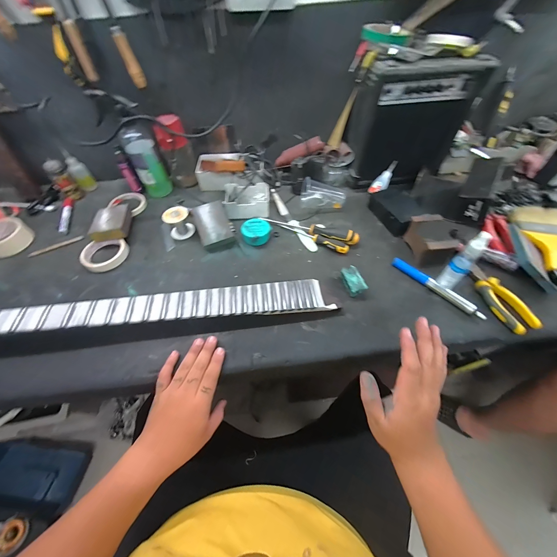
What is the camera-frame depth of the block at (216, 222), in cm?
56.6
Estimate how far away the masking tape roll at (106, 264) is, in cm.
54.9
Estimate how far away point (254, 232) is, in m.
0.552
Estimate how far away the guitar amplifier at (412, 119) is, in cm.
59.2
